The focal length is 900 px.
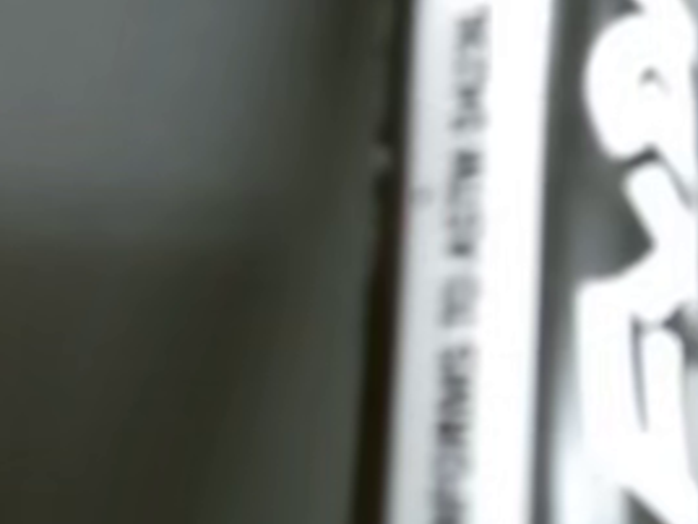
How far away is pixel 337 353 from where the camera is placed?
0.263 ft

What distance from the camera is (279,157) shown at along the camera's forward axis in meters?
0.078

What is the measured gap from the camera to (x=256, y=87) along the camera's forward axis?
0.255 ft

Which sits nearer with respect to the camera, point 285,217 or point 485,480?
point 485,480

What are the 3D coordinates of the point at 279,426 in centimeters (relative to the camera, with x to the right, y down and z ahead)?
(-0.6, 1.5, 8.1)

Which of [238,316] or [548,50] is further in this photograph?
[238,316]

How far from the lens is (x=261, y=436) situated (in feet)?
0.266

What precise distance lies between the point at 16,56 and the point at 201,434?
0.117 ft

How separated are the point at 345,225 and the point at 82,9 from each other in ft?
0.093

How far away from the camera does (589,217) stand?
0.045 metres

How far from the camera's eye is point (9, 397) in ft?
0.262

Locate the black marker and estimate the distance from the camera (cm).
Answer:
(556, 251), 4.5 cm

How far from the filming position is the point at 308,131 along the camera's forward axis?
0.078 meters

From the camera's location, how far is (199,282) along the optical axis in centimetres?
7.9

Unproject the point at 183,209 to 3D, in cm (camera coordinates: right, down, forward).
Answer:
(-1.4, -0.5, 7.9)

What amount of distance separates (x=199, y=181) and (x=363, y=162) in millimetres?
14
